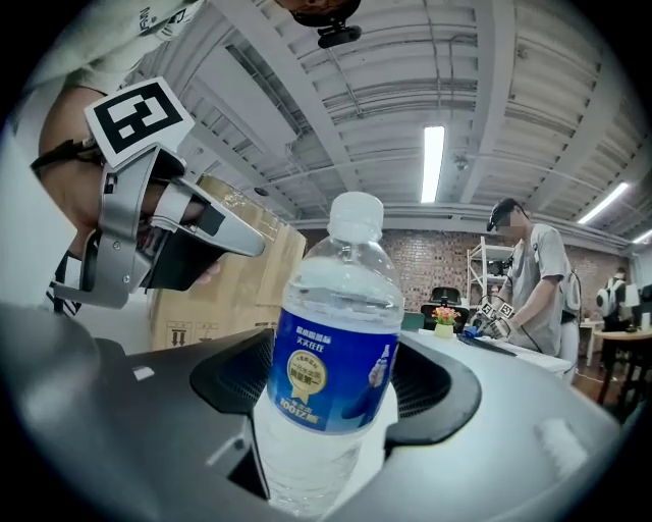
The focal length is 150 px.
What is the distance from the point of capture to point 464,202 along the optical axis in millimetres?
1919

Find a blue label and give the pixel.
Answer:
(330, 376)

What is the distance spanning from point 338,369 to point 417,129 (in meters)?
2.415

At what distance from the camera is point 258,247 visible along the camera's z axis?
0.148 meters

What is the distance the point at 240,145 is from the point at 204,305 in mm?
3107

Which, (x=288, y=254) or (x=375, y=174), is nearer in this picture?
(x=288, y=254)

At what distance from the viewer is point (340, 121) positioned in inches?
63.52

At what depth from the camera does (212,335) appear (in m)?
0.214

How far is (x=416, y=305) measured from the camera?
7.772 feet

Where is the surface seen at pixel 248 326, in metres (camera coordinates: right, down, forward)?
(-0.161, 0.143, 0.278)

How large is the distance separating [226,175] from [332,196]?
2.626 metres

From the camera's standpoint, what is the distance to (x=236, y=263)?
0.249 metres

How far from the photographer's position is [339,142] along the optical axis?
1870mm

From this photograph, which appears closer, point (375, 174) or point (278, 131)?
point (278, 131)

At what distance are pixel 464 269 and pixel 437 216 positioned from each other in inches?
44.20

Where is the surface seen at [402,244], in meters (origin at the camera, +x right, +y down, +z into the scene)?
(1.452, -0.237, 2.762)

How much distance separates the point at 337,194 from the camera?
10.433 ft

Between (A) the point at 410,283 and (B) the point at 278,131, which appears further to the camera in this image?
(A) the point at 410,283
